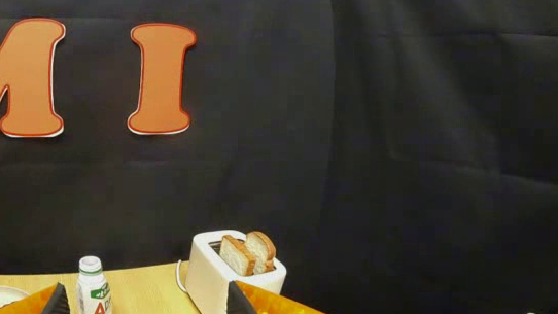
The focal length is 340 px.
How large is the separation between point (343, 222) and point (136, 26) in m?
0.917

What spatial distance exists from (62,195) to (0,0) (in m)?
0.597

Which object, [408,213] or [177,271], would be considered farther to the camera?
[408,213]

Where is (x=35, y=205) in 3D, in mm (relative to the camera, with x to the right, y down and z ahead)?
(-597, 153, 663)

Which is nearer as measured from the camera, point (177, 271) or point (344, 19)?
point (177, 271)

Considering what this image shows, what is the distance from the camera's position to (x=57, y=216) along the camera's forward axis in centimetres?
70.6

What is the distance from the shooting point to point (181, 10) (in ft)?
2.594

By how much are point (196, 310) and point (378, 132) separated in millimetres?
759

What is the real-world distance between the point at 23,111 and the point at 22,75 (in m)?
0.101

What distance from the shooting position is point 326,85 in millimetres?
1142

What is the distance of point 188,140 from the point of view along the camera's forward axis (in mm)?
889

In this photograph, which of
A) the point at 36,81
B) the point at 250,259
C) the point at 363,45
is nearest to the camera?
the point at 250,259

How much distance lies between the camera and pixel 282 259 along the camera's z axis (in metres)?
1.189

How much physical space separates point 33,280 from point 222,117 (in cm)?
70.8

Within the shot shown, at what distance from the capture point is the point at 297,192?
1151 mm

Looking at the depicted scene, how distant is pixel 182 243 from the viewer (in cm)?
96.4

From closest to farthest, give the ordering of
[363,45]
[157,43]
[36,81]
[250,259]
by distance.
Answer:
[250,259], [36,81], [157,43], [363,45]

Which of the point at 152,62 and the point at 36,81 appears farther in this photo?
the point at 152,62

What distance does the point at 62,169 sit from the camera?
0.687m

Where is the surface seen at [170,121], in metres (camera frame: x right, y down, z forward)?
(-0.286, -0.106, 0.842)

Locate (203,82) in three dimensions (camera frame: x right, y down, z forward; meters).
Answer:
(-0.201, -0.231, 0.877)

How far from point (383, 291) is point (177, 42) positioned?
103.0 centimetres

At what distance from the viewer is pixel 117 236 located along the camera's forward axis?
0.827 metres
